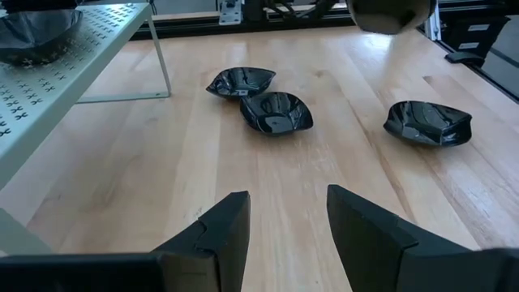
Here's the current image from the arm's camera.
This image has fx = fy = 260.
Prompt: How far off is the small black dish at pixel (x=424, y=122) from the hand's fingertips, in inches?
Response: approx. 10.9 in

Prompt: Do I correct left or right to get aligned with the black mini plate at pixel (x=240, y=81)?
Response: left

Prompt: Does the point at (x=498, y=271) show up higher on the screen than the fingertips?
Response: no

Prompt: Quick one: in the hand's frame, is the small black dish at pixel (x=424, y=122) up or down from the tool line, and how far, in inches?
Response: down: 0.8 in

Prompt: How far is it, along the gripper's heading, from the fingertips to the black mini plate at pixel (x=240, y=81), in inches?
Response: approx. 12.4 in

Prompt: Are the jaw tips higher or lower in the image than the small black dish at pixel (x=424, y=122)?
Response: lower

